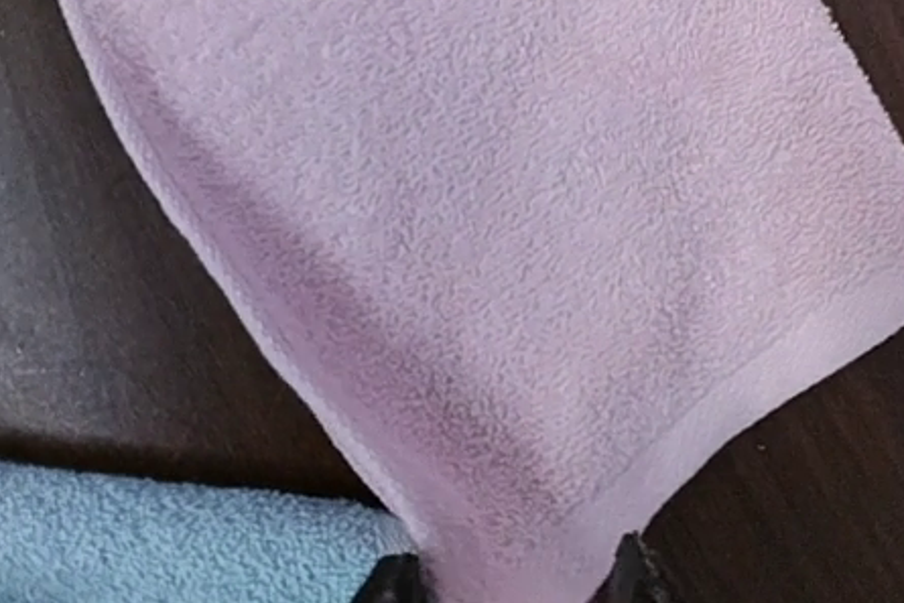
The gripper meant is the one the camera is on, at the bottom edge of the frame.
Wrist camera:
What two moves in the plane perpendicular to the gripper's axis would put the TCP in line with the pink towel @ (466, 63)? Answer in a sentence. Along its own axes, the gripper should go toward the pink towel by 1.1 cm left and 6.0 cm up.
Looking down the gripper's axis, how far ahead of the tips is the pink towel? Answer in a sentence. To be level with the pink towel, the gripper must still advance 7.7 cm.
